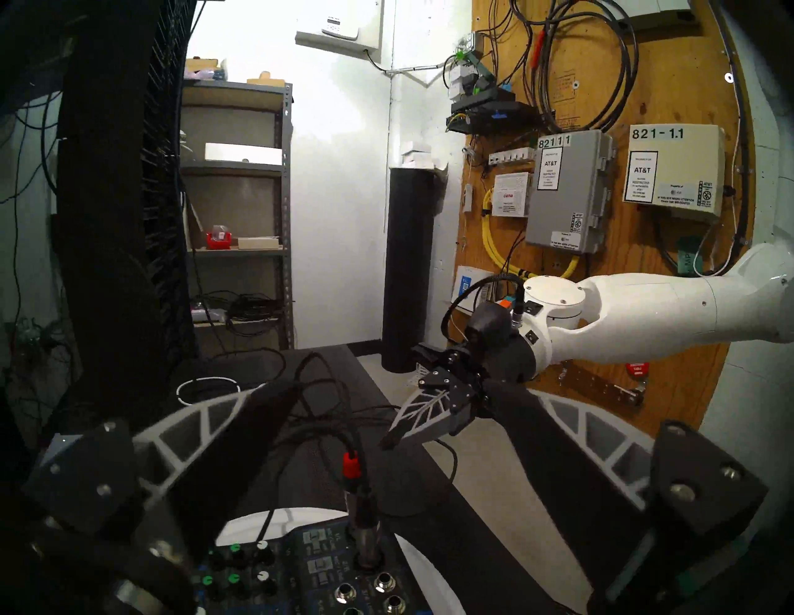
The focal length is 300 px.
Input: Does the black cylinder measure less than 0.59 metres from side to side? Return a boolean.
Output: True
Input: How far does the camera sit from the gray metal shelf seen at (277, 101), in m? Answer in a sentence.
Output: That's 1.310 metres.
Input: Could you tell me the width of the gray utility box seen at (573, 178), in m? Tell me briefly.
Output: Something like 0.254 metres.
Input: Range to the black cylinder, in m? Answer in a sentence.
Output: It's about 1.690 metres away.
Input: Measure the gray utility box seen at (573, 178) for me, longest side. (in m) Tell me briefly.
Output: 0.365 metres, roughly.
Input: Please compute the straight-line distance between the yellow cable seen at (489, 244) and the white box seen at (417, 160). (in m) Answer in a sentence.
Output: They're about 0.677 metres apart.
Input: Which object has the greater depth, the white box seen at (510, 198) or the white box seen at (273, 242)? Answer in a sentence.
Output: The farther one is the white box seen at (273, 242).
